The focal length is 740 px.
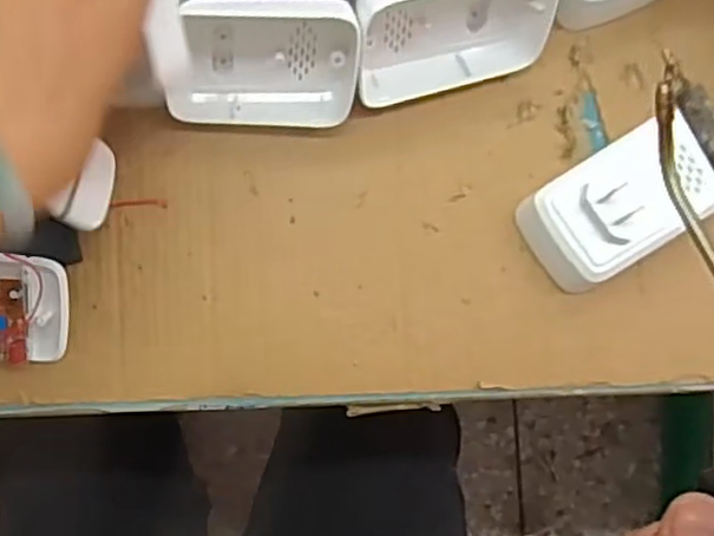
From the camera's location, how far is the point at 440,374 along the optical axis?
41.0cm

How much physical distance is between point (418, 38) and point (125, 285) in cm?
19.9

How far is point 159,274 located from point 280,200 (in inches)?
3.00

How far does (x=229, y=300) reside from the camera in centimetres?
39.5

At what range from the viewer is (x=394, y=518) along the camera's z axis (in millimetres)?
599

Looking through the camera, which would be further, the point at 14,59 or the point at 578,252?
the point at 578,252

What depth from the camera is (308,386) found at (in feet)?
1.287

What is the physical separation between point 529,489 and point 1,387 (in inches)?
37.04

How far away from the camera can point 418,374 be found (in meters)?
0.408

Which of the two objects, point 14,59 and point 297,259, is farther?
point 297,259

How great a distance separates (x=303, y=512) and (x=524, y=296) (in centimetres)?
29.0

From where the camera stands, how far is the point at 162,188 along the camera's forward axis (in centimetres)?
40.6

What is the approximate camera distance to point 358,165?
424 millimetres

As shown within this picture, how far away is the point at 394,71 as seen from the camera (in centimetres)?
43.1

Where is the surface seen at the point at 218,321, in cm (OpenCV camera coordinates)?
(-7.4, 2.9, 39.1)

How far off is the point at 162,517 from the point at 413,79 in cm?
38.9

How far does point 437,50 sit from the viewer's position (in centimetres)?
43.6

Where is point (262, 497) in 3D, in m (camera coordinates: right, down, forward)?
(-0.079, 0.196, 0.610)

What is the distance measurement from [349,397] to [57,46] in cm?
22.1

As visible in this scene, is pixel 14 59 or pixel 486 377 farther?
pixel 486 377

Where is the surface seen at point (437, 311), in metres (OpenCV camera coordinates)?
(0.039, 0.025, 0.415)
